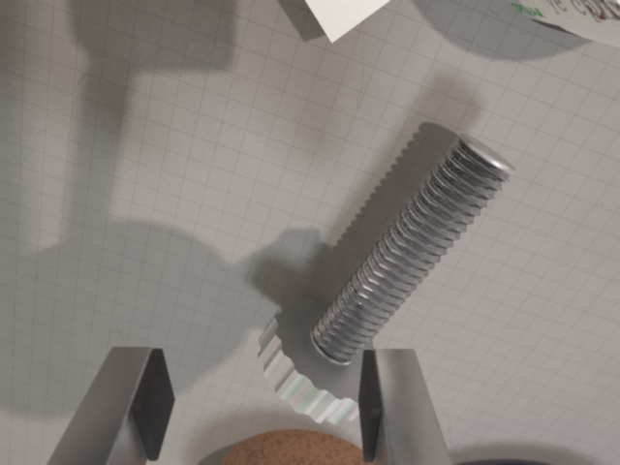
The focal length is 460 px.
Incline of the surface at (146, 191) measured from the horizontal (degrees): 0
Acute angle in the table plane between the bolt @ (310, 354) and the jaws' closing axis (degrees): 60
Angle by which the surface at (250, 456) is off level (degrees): 90
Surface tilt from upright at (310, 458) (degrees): 0
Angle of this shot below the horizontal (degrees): 61
